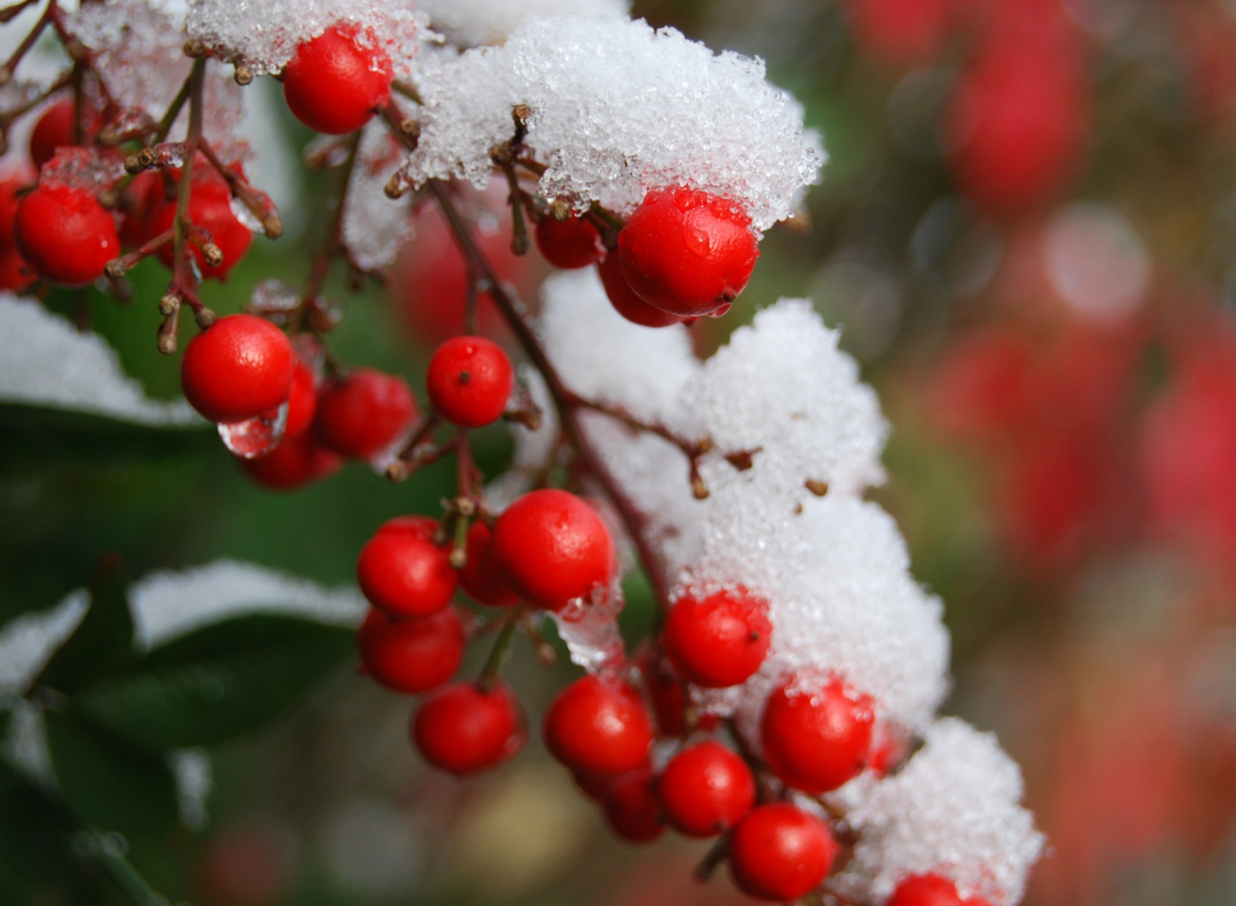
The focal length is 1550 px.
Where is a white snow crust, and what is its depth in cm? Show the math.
Position in the image: (618, 116)
Opposite edges: (421, 91), (819, 142)
Size in the image = sqrt((819 - 421)^2 + (142 - 91)^2) = 401 px
Physical size: about 2.3 cm
Distance from the camera = focal length * physical size / size in the image = 1550 * 2.3 / 401 = 8.9 cm
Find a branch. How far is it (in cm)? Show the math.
Position in the image: (555, 390)
Opposite edges: (432, 179), (666, 606)
Size in the image = sqrt((666 - 432)^2 + (606 - 179)^2) = 487 px
Physical size: about 3.2 cm
Distance from the camera = focal length * physical size / size in the image = 1550 * 3.2 / 487 = 10.2 cm
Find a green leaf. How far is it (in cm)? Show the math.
Position in the image: (216, 681)
Opposite edges: (76, 711), (355, 637)
Size in the image = sqrt((355 - 76)^2 + (711 - 637)^2) = 289 px
Physical size: about 2.0 cm
Distance from the camera = focal length * physical size / size in the image = 1550 * 2.0 / 289 = 10.7 cm
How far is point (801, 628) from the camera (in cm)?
9.8
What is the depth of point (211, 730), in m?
0.109
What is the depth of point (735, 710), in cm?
10.2
